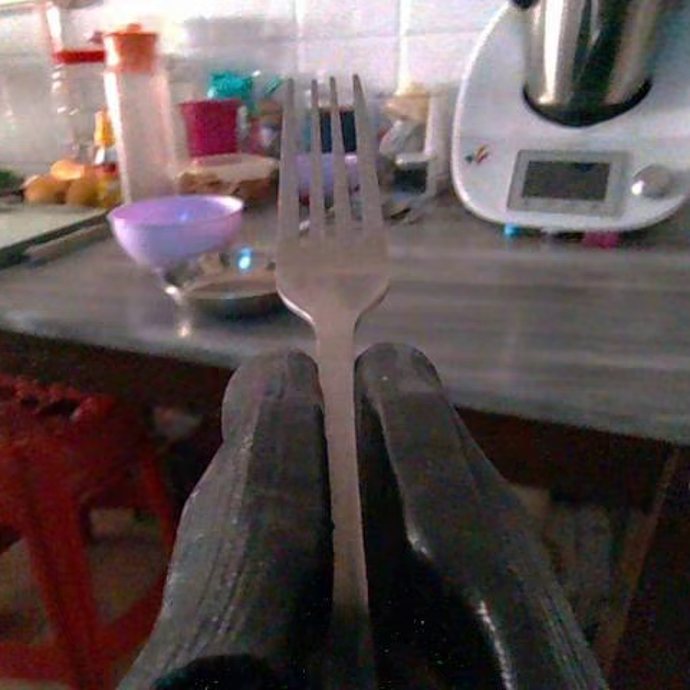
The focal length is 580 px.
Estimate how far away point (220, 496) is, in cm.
6.3
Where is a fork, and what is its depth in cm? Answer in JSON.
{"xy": [331, 269], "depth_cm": 11.6}
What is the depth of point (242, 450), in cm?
6.8
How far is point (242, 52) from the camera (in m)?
1.03
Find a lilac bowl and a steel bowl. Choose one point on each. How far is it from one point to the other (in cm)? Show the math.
Lilac bowl: pixel (164, 230), depth ≈ 53.9 cm
Steel bowl: pixel (245, 281), depth ≈ 54.1 cm
Difference in the image plane ≈ 8.8 cm
Depth difference = 54.1 - 53.9 = 0.2 cm
Total distance = sqrt(difference in the image plane^2 + depth difference^2) = sqrt(8.8^2 + 0.2^2) = 8.8 cm
